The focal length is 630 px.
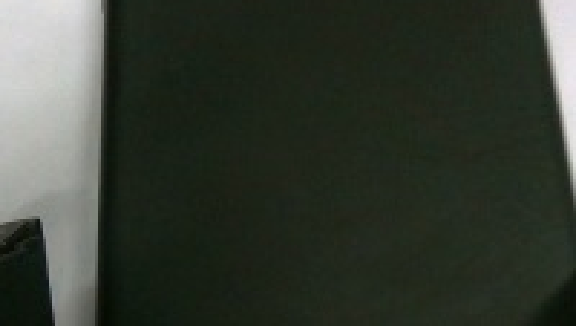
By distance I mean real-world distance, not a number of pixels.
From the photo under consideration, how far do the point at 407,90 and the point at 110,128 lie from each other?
50 millimetres

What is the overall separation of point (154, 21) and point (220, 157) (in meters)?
0.035

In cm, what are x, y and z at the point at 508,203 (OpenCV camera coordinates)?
(3.5, 0.6, 9.8)

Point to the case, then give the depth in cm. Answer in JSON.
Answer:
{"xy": [338, 235], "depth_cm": 9.0}

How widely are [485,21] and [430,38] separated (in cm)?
1.1

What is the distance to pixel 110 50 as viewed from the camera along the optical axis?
11.3 centimetres

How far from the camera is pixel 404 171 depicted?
9.3 cm

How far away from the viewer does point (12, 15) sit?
117mm

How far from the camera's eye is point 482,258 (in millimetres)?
98

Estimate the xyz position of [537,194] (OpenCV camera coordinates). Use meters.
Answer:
(0.041, 0.005, 0.103)

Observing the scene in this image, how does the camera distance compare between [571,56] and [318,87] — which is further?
[571,56]

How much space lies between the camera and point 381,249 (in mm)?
89

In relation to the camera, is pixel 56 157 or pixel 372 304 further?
pixel 56 157

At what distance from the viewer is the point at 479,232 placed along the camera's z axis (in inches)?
3.89

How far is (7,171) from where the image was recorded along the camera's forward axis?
4.17 inches

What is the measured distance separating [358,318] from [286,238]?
15mm

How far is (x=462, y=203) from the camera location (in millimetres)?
95
